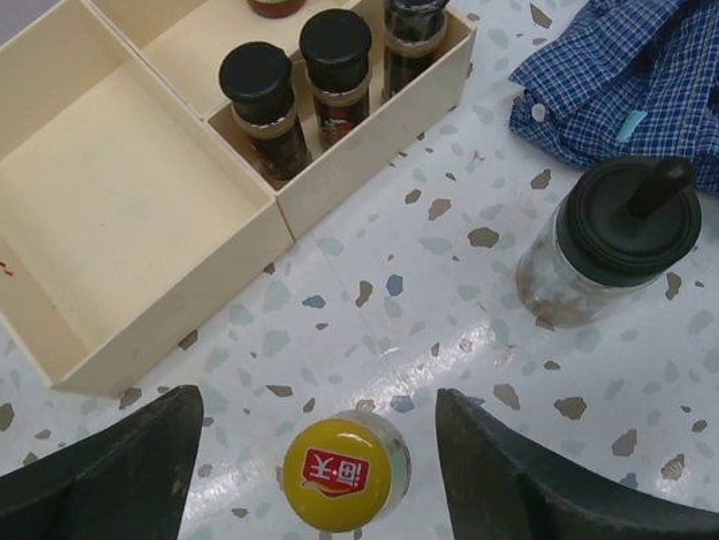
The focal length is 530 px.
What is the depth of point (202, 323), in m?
0.370
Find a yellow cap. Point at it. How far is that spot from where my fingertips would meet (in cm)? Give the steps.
Where the fingertips would meet: pixel (317, 401), depth ≈ 14.8 cm
Yellow cap: pixel (335, 461), depth ≈ 15.4 cm
Ahead = object depth - fingertip depth = 15.4 - 14.8 = 0.6 cm
Right of the fingertips ≈ 0.5 cm
Down from the fingertips ≈ 1.9 cm
Straight-line distance = sqrt(ahead^2 + right^2 + down^2) = sqrt(0.6^2 + 0.5^2 + 1.9^2) = 2.1 cm
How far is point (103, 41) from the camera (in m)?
0.397
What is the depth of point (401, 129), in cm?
36.1
